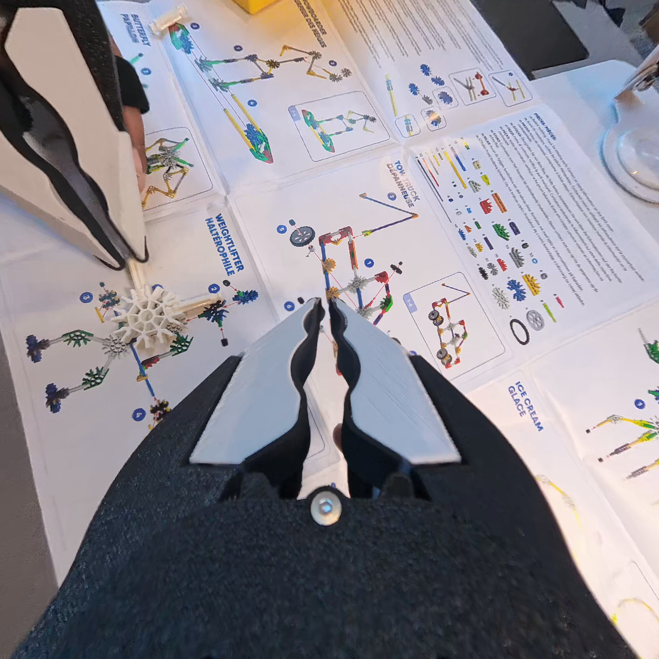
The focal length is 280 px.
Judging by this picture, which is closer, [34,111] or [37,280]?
[37,280]

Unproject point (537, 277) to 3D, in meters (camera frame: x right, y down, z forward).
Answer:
(0.158, -0.040, 0.209)

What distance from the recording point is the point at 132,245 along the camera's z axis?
155 mm

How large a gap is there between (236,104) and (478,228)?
20.7 cm

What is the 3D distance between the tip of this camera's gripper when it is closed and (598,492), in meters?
0.206

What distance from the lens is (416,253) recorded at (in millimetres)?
201

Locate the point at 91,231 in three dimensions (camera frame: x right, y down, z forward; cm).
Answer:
(-12.4, -5.1, 14.4)

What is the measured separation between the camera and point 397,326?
18.7cm

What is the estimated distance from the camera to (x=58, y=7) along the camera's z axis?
0.359ft

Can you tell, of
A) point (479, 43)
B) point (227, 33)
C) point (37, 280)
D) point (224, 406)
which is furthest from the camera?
point (479, 43)

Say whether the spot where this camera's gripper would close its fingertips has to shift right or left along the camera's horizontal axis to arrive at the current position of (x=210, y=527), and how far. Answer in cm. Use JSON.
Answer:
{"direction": "left", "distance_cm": 2.1}

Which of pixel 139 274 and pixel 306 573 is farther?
pixel 139 274

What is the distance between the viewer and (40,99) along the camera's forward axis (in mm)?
118

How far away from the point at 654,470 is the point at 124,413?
1.070 feet

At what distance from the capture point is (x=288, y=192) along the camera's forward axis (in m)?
0.199

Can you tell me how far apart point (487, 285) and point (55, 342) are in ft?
0.912

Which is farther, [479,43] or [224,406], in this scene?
[479,43]

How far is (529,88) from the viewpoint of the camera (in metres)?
0.253

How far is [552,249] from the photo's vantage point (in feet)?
0.707

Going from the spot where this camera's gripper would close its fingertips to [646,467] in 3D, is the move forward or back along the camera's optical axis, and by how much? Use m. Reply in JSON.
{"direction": "forward", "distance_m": 0.025}

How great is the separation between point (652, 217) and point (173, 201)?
38.3cm

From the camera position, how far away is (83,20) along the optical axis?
0.371 feet

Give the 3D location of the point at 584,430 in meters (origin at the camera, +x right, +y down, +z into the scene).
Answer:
(0.169, 0.067, 0.184)

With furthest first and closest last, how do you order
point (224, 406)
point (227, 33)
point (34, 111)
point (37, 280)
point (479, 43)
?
1. point (479, 43)
2. point (227, 33)
3. point (34, 111)
4. point (37, 280)
5. point (224, 406)

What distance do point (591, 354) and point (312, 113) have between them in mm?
274

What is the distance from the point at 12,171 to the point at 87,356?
92mm

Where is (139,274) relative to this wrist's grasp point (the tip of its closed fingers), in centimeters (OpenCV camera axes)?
(-11.6, -1.9, 1.6)
